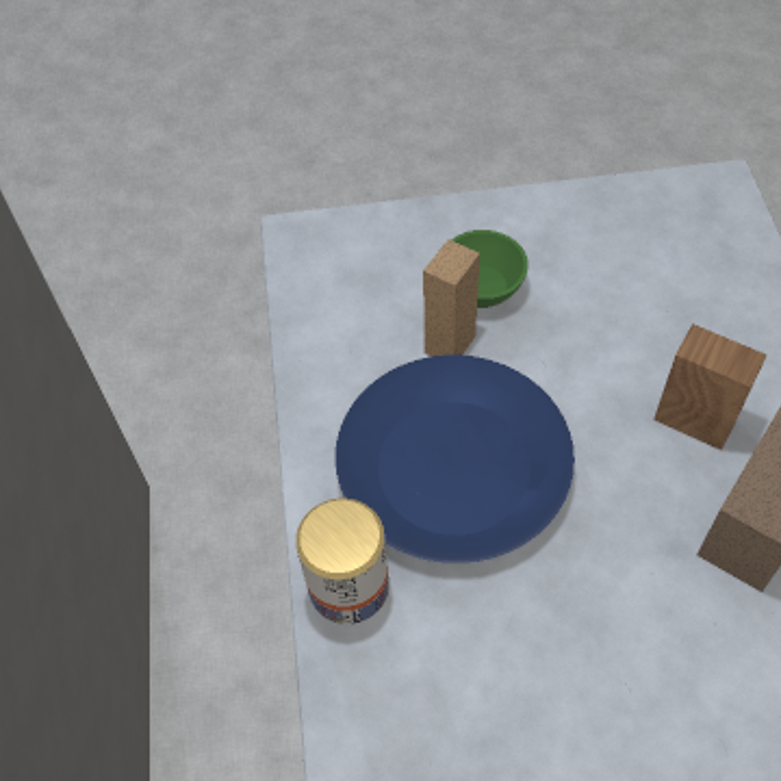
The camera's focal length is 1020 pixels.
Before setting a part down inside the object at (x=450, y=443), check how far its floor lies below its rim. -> 1.1 inches.
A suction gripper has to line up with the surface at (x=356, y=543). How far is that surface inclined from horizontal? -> 0°.
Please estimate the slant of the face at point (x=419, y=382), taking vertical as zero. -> 58°.
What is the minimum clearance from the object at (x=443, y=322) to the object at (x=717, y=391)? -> 8.1 inches.
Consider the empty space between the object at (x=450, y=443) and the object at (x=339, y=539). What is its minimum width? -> 0.3 inches.
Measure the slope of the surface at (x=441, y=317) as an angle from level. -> 90°.
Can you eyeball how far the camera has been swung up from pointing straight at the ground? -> 33°.
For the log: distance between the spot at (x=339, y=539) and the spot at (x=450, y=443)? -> 8.3 inches.
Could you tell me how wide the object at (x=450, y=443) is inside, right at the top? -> 8.9 inches.
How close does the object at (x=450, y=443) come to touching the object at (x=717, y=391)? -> 3.7 inches.
